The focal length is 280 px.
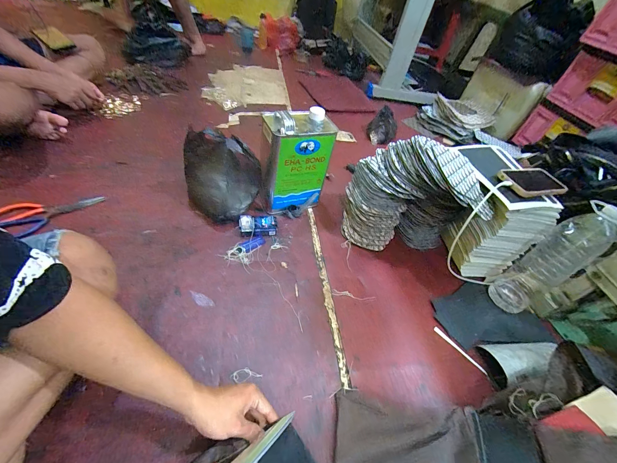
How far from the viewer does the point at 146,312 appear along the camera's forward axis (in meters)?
0.556

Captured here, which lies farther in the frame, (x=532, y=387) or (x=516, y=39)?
(x=516, y=39)

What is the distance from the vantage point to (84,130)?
980 millimetres

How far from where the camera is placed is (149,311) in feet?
1.833

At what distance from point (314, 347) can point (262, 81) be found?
1.463m

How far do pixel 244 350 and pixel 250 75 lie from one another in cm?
151.0

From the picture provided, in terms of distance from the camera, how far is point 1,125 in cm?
75.5

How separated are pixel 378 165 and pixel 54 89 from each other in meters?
1.106

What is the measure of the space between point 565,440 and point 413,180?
1.674ft

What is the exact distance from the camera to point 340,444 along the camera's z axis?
1.471ft

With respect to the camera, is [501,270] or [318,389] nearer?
[318,389]

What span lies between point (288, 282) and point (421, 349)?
32.6 centimetres

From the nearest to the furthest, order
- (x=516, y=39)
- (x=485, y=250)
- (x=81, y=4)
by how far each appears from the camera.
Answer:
(x=485, y=250), (x=516, y=39), (x=81, y=4)

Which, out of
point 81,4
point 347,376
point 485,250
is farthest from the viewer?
point 81,4

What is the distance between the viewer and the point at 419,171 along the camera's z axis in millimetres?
630

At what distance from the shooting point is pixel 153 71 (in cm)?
131.9

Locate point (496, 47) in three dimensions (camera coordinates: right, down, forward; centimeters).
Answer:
(104.2, -101.8, 153.7)

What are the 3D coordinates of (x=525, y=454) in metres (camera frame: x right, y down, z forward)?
(0.339, 0.348, 0.434)

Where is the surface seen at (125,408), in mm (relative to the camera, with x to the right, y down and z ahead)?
(-297, 287, 451)

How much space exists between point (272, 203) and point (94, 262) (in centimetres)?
44.8

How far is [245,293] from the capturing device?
2.038 feet

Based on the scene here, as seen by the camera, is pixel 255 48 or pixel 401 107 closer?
pixel 401 107

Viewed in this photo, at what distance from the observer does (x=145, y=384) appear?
35.0 centimetres
